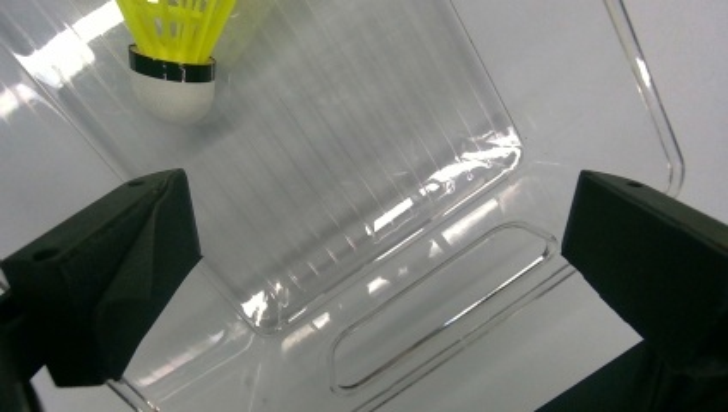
depth of point (697, 299) - 6.3 cm
closest between the box floor near (387, 172) and the shuttlecock near (175, 52) - the shuttlecock
foreground pick, point (598, 237) vs point (550, 258) - point (598, 237)
point (160, 199) observed depth - 7.4 cm
